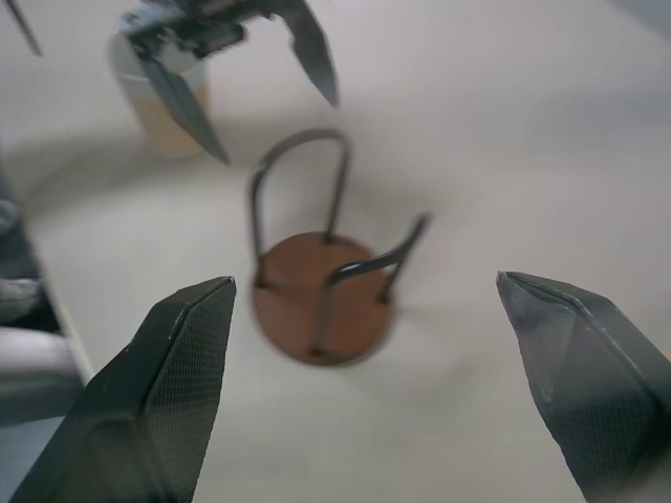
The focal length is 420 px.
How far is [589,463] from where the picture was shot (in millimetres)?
70

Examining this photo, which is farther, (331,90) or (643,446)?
(331,90)

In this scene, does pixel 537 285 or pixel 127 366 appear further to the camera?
pixel 537 285

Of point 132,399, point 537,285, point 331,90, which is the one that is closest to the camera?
point 132,399

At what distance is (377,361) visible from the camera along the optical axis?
0.284m

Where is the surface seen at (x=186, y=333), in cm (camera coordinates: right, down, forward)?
(-2.5, 1.4, 7.1)

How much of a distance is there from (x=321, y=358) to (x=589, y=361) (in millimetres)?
227

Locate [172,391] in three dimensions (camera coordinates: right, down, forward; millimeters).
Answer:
(-25, 22, 65)

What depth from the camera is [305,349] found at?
286 millimetres

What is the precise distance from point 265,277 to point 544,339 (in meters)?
0.244

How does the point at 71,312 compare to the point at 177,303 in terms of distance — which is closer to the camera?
the point at 177,303

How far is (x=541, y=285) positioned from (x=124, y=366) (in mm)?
81

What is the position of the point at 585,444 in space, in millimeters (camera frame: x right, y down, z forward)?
(44, 33, 70)

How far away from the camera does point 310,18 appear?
0.235 metres

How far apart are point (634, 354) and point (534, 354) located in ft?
0.075

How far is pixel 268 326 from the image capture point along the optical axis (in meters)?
0.293

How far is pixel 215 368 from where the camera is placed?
8.6 cm

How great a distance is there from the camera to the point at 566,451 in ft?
0.247

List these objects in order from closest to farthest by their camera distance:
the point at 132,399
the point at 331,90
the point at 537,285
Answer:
the point at 132,399, the point at 537,285, the point at 331,90

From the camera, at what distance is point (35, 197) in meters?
0.342

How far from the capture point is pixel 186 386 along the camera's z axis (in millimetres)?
70

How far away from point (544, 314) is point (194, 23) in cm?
22.6

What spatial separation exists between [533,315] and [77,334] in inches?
12.03
